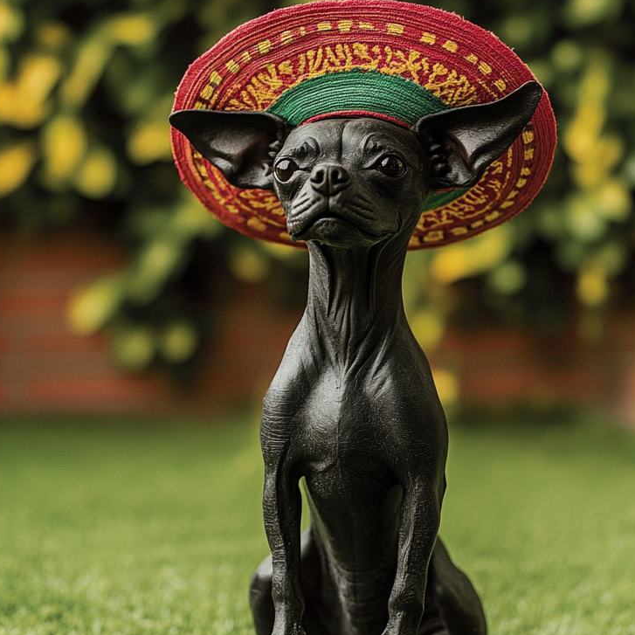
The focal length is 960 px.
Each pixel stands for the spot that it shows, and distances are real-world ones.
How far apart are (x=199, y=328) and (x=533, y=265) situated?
1.61 m

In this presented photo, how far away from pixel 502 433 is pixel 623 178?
127cm

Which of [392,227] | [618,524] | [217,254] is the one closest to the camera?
[392,227]

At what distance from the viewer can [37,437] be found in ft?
14.1

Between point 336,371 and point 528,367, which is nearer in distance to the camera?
point 336,371

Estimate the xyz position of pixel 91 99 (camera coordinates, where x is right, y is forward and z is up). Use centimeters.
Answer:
(-103, 445, 99)

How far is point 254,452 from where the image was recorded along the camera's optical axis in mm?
3800

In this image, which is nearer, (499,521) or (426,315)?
(499,521)

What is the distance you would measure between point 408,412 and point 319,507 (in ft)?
0.83

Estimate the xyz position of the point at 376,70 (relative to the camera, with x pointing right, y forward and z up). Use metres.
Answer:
(0.10, 1.59, 0.41)

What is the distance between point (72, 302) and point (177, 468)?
4.44 feet

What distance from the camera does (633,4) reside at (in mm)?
3941

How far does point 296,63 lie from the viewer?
5.27 ft

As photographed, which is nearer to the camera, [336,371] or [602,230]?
[336,371]

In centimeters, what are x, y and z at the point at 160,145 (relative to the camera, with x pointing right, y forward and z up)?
(-68, 420, 74)

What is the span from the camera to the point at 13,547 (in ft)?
9.00

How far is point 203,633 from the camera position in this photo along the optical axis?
211 cm

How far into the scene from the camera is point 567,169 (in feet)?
13.4

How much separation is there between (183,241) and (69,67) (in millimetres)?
892

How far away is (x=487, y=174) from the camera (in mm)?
1734

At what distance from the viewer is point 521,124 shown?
1.56 meters

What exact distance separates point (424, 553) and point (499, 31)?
2.96 meters

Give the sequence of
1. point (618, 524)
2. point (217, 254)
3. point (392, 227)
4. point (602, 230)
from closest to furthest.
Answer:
point (392, 227), point (618, 524), point (602, 230), point (217, 254)
